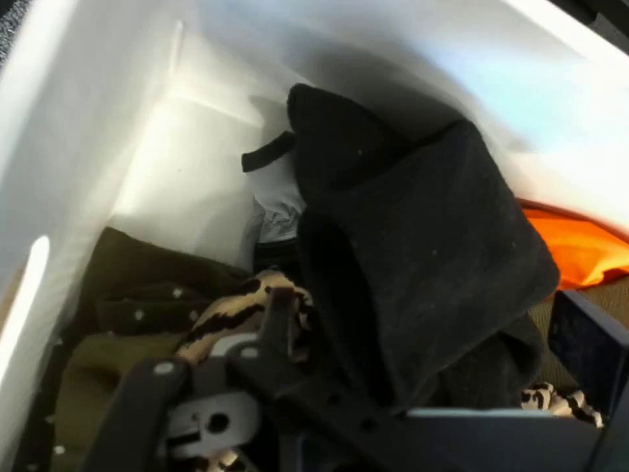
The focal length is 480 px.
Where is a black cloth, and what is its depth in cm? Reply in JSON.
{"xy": [420, 241], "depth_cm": 14.4}
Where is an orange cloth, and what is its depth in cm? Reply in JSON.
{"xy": [595, 256], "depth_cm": 22.5}
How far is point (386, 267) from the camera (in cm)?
13.6
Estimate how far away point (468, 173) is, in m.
0.158
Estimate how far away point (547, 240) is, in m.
0.226
